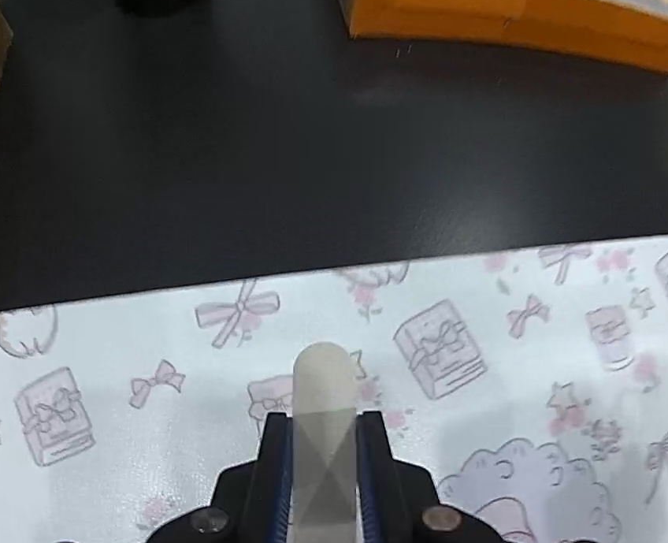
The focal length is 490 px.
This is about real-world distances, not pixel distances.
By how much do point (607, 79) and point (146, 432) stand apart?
0.393 meters

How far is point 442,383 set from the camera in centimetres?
20.9

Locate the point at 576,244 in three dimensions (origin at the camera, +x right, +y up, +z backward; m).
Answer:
(0.137, 0.017, -0.249)

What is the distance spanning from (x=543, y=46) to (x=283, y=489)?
0.356 metres

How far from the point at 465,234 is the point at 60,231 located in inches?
8.13

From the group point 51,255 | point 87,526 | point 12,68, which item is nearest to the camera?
point 87,526

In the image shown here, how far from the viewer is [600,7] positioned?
0.276 m

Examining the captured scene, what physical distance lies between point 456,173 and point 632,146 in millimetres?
156

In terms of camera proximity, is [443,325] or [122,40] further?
[122,40]

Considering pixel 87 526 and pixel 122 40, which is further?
pixel 122 40

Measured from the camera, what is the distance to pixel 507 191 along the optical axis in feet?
0.839

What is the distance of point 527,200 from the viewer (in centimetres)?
25.5

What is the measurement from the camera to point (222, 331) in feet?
0.678

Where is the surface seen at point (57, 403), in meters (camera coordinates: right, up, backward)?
(-0.123, -0.057, -0.184)

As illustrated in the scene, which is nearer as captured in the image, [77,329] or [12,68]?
[77,329]

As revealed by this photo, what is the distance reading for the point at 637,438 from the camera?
0.207m

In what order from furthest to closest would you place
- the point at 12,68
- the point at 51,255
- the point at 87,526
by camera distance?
the point at 12,68 > the point at 51,255 > the point at 87,526

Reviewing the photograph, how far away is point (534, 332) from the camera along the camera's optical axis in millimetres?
224

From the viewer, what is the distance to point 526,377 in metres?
0.214

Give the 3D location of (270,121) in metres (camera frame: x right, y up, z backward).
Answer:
(-0.034, 0.082, -0.254)

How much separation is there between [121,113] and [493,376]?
0.797ft

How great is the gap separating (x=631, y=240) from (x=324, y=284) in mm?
192

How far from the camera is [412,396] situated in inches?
8.09
